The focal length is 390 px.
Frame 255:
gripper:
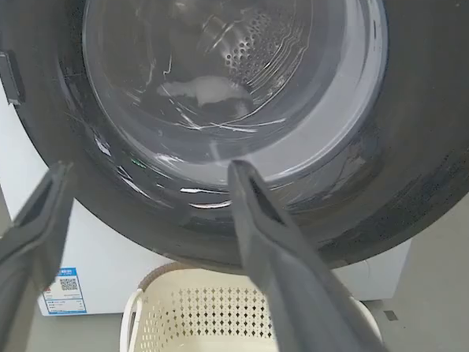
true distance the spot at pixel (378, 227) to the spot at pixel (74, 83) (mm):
386
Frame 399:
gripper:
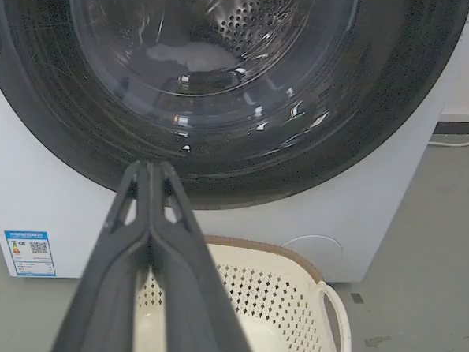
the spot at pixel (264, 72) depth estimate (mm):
486
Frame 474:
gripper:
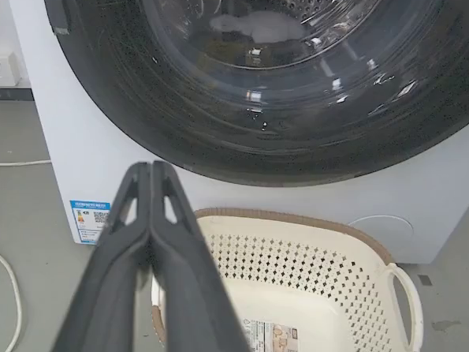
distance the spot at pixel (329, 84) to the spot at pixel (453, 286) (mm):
452
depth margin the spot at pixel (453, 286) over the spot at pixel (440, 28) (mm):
315
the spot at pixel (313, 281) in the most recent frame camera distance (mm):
658
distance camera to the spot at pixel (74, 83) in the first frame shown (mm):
433
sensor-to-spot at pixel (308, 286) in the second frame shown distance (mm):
578
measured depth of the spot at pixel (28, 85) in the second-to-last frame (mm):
392
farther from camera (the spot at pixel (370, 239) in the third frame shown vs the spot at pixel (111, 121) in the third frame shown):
spot at pixel (370, 239) in the third frame shown
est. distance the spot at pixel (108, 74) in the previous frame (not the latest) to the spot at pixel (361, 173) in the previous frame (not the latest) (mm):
369
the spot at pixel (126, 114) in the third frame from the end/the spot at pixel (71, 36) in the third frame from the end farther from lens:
spot at pixel (126, 114) in the third frame from the end
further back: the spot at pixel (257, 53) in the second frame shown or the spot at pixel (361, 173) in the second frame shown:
spot at pixel (361, 173) in the second frame shown
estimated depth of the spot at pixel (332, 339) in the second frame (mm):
511
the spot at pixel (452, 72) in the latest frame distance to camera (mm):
429
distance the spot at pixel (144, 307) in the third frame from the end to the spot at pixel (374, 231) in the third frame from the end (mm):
323
